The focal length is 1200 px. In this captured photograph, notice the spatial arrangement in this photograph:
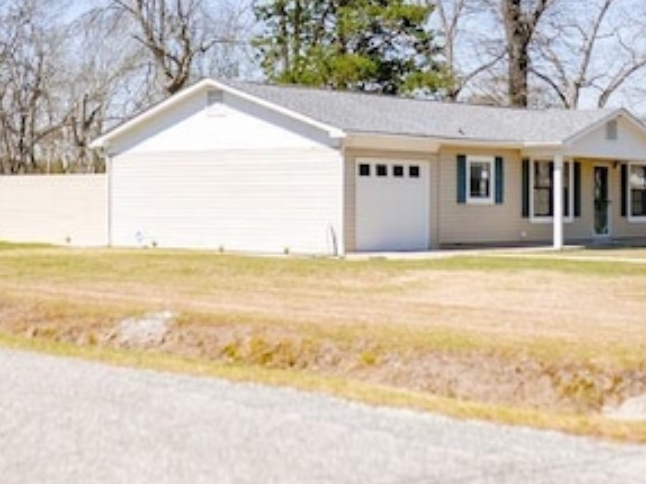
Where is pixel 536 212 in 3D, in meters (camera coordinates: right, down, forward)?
(5.34, -0.75, 30.34)

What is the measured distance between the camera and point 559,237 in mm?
28117

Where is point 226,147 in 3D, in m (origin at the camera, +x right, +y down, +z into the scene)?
(-2.18, -2.13, 26.76)

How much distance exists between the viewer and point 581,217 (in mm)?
31402

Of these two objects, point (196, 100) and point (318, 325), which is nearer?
point (318, 325)

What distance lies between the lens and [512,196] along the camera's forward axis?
29.5 m

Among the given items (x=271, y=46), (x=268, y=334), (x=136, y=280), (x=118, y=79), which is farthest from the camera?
(x=118, y=79)

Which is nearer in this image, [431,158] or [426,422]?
[426,422]

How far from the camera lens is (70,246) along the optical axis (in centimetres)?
2974

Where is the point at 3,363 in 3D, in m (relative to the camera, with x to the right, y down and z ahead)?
(-3.08, 1.17, 11.50)

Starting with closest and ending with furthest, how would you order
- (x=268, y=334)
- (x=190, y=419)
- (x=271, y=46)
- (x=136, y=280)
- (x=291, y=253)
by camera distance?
(x=190, y=419) → (x=268, y=334) → (x=136, y=280) → (x=291, y=253) → (x=271, y=46)

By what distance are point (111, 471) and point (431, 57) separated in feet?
126

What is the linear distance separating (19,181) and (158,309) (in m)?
19.4

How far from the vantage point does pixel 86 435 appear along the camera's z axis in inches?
320

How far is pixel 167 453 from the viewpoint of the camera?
7.63 m

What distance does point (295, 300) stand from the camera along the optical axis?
16.1m

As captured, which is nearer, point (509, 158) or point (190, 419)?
point (190, 419)

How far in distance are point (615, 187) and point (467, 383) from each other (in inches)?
902

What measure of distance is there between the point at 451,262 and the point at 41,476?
16396 mm

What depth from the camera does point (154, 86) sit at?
52.3m

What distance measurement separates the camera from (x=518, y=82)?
132ft

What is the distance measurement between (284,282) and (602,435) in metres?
10.6

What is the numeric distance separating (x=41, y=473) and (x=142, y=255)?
18259 mm
